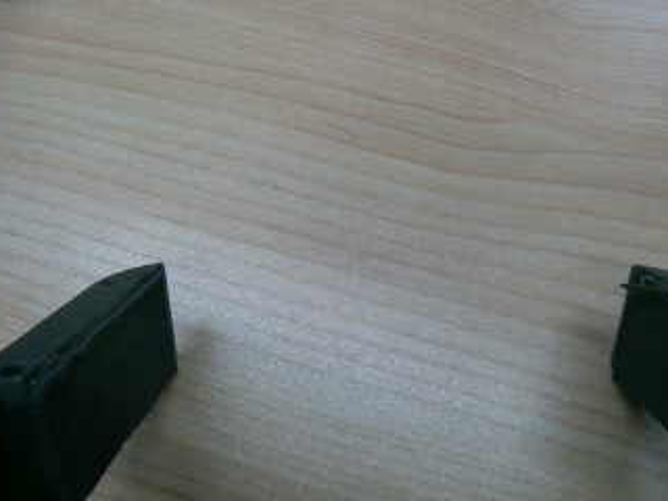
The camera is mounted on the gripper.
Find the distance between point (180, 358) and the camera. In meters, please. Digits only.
0.098
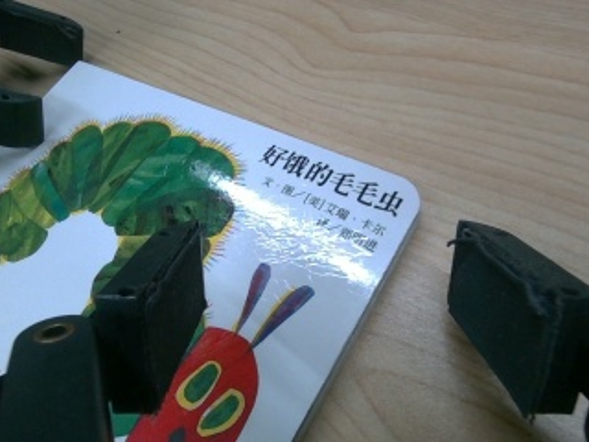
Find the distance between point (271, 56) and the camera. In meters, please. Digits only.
0.183
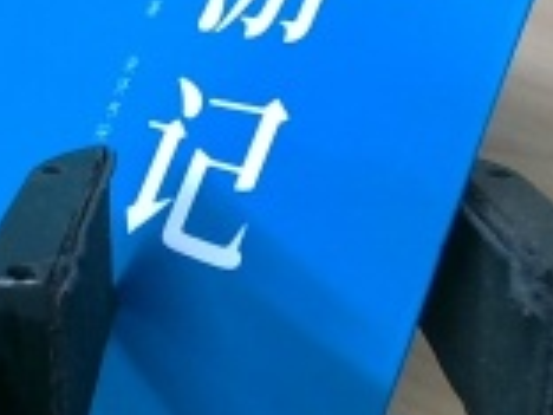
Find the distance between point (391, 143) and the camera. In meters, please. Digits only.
0.083
